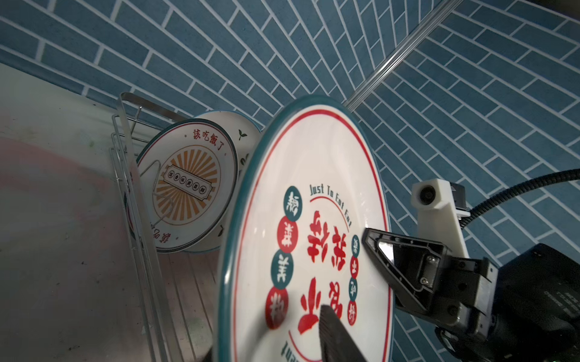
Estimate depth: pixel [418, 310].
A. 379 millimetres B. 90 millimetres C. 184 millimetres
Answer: C. 184 millimetres
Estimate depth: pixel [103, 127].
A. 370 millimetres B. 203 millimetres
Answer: A. 370 millimetres
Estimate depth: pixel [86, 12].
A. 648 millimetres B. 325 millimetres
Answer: B. 325 millimetres
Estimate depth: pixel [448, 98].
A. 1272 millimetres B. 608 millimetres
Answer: B. 608 millimetres
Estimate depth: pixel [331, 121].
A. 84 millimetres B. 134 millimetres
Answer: B. 134 millimetres
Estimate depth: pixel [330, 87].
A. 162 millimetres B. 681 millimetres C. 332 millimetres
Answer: B. 681 millimetres
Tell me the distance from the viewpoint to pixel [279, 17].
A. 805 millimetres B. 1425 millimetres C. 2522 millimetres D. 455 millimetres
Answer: D. 455 millimetres
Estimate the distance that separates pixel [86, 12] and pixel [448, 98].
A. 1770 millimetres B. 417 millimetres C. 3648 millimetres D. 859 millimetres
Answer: D. 859 millimetres
